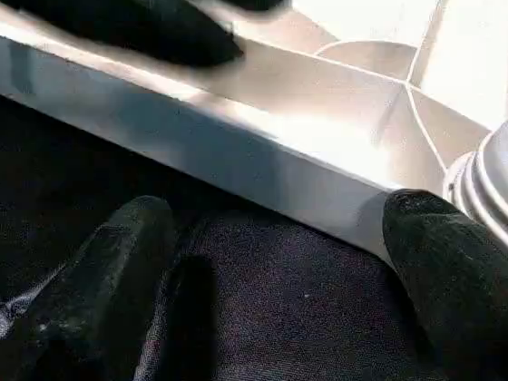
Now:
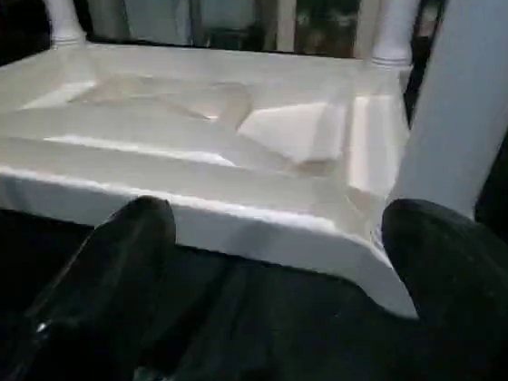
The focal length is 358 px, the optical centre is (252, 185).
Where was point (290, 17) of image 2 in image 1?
out of view
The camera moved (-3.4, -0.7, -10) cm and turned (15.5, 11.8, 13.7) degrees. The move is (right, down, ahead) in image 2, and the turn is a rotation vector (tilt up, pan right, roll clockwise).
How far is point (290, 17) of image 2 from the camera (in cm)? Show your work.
Match in image 1: out of view, so can't triangulate
Depth ≈ 122.1 cm
